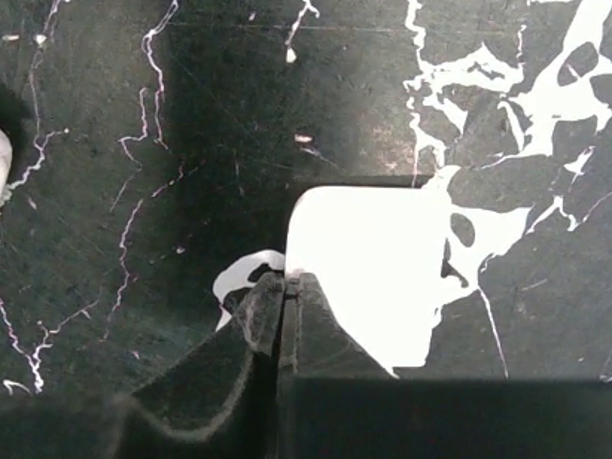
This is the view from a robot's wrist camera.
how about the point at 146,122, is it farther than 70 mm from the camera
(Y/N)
Y

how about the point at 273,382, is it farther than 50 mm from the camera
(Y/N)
Y

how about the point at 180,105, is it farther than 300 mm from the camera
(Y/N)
N

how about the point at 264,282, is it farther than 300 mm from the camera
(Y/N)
N

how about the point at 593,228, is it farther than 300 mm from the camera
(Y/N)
N

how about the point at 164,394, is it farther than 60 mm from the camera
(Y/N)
Y

